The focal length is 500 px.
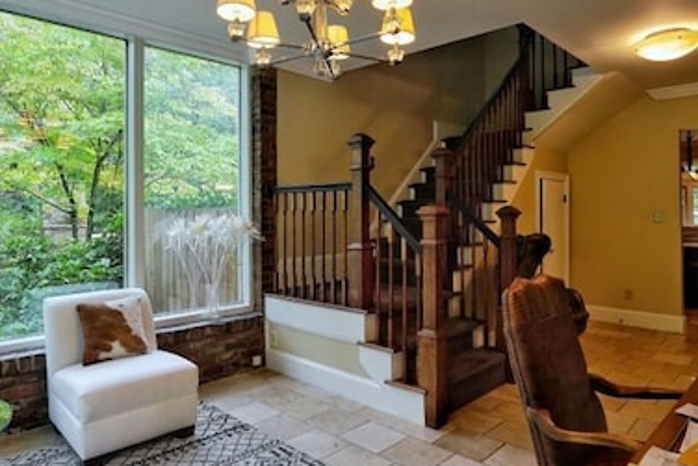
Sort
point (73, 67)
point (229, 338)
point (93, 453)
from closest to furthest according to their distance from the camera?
point (93, 453) < point (73, 67) < point (229, 338)

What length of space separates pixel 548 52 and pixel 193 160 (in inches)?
189

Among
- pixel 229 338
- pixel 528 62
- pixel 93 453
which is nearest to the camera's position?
pixel 93 453

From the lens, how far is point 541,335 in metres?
1.90

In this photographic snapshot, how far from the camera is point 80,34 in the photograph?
3496mm

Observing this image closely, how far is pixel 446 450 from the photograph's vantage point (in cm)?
299

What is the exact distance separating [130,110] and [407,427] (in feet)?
9.93

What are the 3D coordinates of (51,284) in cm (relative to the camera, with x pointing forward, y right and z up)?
(344, -209, -35)

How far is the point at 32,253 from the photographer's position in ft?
10.9

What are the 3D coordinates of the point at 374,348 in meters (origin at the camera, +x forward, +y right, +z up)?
(3.57, 0.17, -0.80)

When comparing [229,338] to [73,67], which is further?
[229,338]

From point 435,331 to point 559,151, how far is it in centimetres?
408

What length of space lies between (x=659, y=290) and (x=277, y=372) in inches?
177

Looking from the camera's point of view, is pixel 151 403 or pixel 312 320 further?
pixel 312 320

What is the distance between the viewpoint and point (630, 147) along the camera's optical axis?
6010 mm

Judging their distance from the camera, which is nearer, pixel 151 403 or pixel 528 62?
pixel 151 403

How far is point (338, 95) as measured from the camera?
5.16 metres

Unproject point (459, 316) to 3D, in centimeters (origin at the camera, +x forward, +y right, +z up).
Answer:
(450, 97, -73)

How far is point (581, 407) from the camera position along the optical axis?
200 centimetres

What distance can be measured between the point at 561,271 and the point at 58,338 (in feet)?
18.4

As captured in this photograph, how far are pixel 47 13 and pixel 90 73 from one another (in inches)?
17.9

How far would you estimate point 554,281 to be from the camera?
2099mm

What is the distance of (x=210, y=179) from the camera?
4268 millimetres
